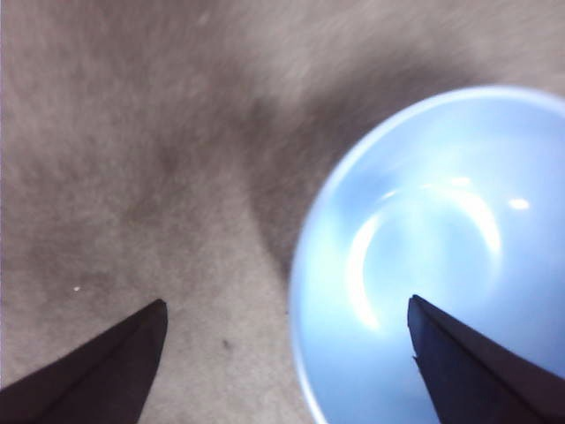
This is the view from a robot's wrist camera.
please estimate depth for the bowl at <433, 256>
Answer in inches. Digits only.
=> 6.7
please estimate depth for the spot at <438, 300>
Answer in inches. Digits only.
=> 6.7
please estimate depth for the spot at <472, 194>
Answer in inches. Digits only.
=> 6.5
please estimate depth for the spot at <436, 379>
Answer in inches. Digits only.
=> 4.0
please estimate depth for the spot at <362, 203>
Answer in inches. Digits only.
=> 6.0
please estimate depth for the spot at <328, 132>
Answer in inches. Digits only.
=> 6.8
